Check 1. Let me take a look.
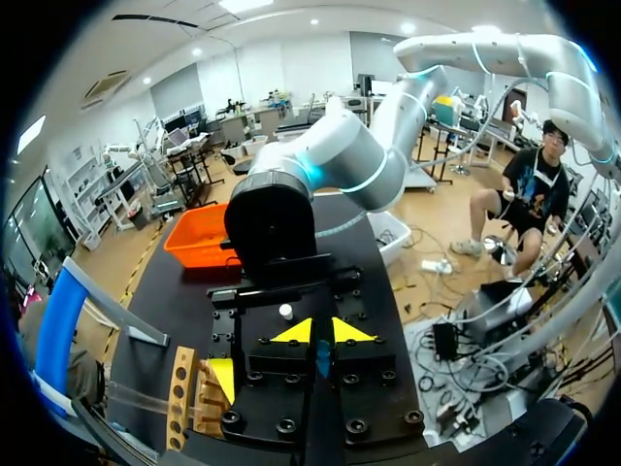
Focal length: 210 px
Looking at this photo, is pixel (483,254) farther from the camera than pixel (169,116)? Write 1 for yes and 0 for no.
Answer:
0
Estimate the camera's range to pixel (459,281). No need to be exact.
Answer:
~120cm
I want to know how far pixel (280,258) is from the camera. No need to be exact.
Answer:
~17cm
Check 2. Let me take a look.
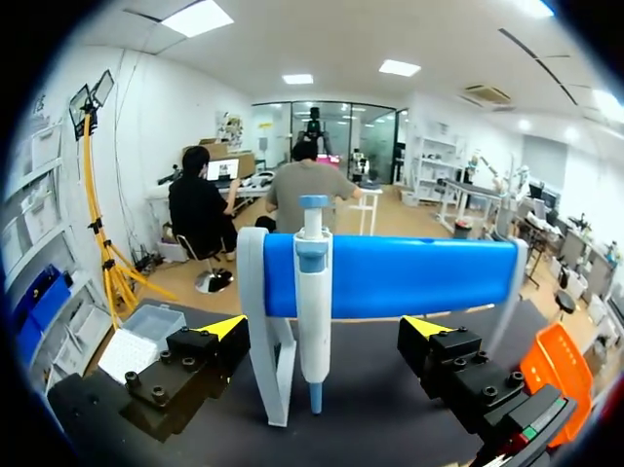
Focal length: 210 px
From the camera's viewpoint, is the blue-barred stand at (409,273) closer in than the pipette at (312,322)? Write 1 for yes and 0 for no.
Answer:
0
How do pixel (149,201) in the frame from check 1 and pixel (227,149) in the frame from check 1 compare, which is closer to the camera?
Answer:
pixel (149,201) in the frame from check 1
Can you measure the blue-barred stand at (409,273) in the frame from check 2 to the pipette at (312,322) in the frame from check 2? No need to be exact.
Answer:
~9cm
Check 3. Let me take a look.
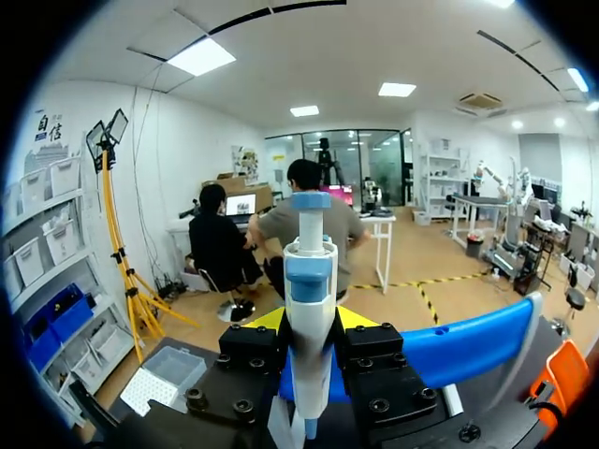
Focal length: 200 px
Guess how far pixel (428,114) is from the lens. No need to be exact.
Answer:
~327cm
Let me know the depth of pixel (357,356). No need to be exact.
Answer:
~7cm
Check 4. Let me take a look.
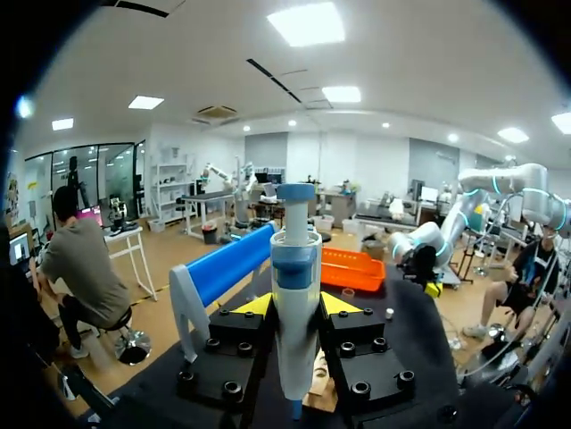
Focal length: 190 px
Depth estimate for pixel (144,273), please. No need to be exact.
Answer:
~181cm
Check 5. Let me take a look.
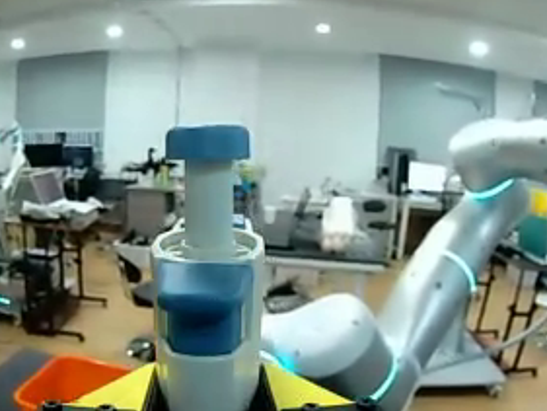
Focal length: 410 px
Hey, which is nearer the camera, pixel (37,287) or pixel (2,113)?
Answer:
pixel (37,287)
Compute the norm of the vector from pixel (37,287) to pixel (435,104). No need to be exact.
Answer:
~500cm
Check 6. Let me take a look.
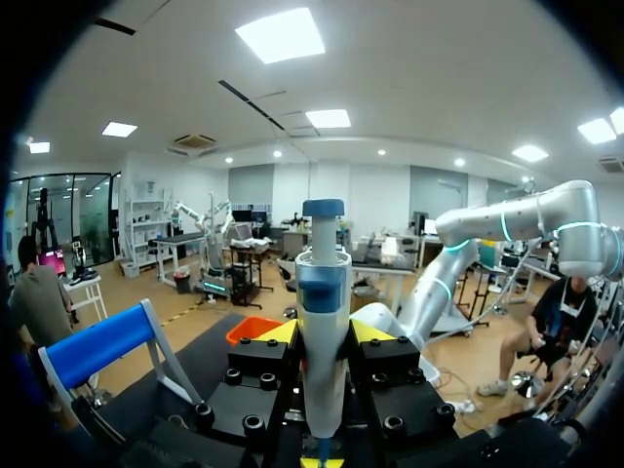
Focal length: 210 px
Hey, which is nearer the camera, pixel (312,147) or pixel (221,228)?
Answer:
pixel (221,228)
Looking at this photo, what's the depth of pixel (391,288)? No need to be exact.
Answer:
~317cm
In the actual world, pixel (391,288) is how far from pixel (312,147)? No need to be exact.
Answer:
~311cm
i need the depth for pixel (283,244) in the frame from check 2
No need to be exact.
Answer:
~15cm
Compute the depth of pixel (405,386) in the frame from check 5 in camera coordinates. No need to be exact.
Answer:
~44cm
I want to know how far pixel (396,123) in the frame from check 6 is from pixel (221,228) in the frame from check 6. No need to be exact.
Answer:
~320cm
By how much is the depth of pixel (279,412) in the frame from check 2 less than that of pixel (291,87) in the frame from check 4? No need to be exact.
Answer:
228cm
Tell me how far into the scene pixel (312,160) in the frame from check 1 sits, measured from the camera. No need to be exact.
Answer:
~26cm
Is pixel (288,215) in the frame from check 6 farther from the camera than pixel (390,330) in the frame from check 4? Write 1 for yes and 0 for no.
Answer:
1
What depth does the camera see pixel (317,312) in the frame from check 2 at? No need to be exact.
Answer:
~13cm
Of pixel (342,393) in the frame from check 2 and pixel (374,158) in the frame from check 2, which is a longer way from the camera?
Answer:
pixel (374,158) in the frame from check 2
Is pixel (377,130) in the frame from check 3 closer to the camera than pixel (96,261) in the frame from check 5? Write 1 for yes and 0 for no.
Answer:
0
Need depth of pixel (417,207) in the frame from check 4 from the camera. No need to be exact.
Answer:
~429cm
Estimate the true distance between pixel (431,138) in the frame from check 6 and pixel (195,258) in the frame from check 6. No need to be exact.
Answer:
~558cm
